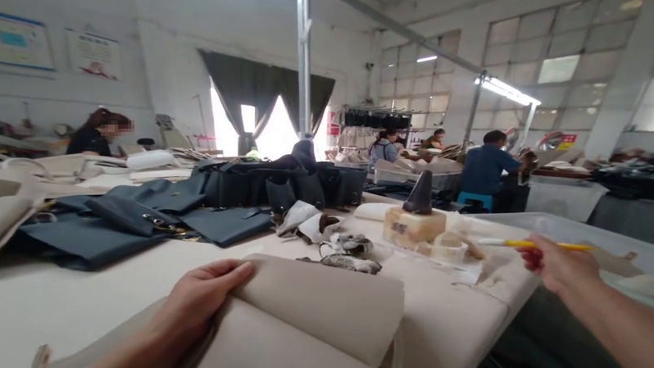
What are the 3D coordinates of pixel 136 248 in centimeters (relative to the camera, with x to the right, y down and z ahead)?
(-40.3, 18.4, 56.5)

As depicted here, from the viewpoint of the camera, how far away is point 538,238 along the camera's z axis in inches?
13.97

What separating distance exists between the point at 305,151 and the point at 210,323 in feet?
2.564

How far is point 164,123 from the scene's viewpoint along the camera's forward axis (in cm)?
463.7

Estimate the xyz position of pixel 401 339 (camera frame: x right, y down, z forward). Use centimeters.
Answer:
(9.8, 27.2, 32.5)

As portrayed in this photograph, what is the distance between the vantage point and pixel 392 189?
1445 millimetres

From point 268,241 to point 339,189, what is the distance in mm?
431

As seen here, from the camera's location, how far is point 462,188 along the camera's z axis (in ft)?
9.822

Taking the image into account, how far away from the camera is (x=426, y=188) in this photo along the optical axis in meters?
0.606

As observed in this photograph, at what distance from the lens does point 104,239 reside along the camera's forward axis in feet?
1.837

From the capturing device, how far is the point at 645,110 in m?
7.444

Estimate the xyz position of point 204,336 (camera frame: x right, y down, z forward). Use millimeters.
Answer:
(-112, 187, 237)

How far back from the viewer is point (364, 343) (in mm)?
222

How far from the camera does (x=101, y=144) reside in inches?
88.35
